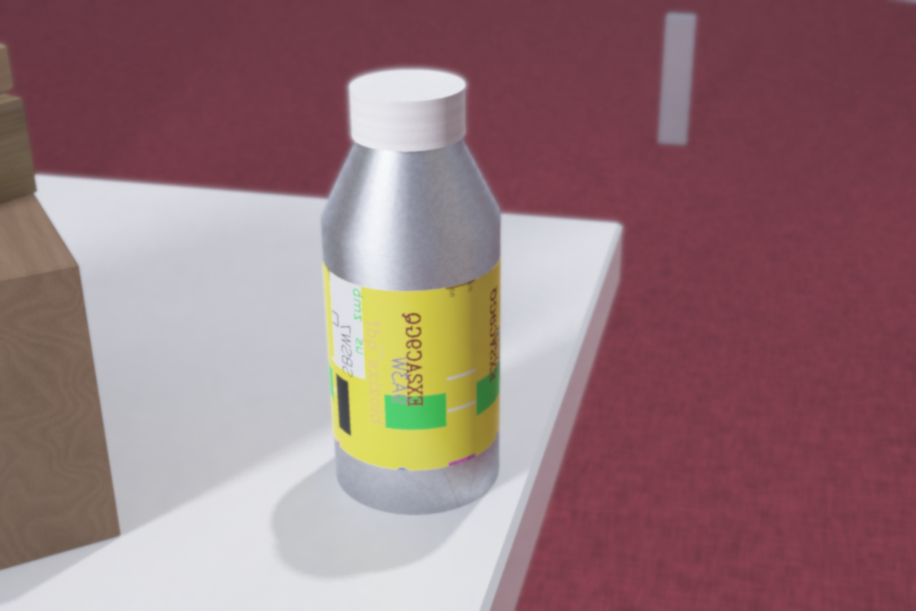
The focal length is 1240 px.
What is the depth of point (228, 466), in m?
0.372
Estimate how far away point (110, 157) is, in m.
2.998
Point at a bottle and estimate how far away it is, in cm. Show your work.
Pixel: (413, 300)
Edge pixels: (410, 69), (410, 514)
Apparent size = 514 - 69 = 445 px
Actual size: about 12.3 cm
Distance = focal length * actual size / apparent size = 1240 * 12.3 / 445 = 34.3 cm
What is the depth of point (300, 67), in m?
3.737
